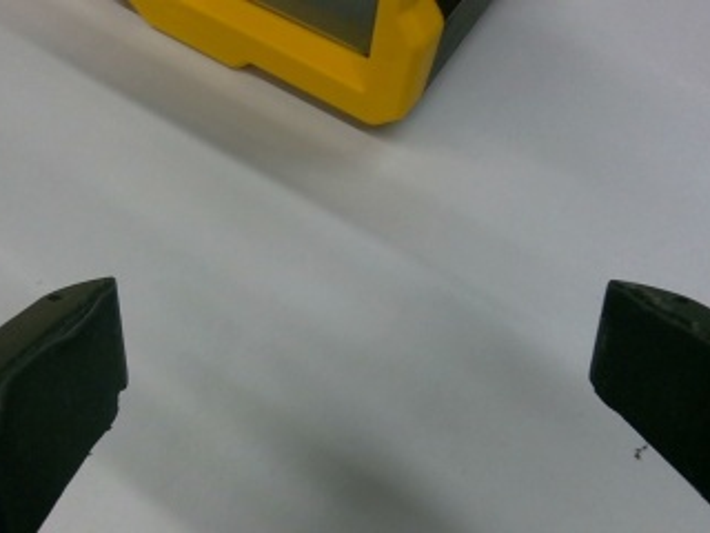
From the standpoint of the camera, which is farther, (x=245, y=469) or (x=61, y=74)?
(x=61, y=74)

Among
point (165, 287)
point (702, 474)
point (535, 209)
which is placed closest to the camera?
point (702, 474)

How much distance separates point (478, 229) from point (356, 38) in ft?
0.271

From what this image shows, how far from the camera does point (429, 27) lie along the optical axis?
0.150 m

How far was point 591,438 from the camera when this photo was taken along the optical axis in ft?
0.508

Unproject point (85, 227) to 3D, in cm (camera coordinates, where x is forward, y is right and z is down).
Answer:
(16.5, -9.7, -1.4)

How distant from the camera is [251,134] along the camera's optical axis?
19.2 centimetres

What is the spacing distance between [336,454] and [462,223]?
0.095 m

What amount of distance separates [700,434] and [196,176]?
6.48 inches

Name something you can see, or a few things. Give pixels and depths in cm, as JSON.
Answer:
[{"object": "organizer", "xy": [336, 67], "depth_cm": 17.7}]

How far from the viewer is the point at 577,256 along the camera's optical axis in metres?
0.184

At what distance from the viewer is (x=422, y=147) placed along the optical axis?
0.651 ft

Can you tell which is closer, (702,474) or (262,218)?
(702,474)

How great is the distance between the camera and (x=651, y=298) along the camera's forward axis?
0.086 m

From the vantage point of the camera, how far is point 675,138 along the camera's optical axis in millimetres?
215

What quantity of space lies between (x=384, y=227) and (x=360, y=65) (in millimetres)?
60

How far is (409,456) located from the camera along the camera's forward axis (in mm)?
145

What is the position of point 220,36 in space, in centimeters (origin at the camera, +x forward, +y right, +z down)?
(19.1, -5.5, -9.3)
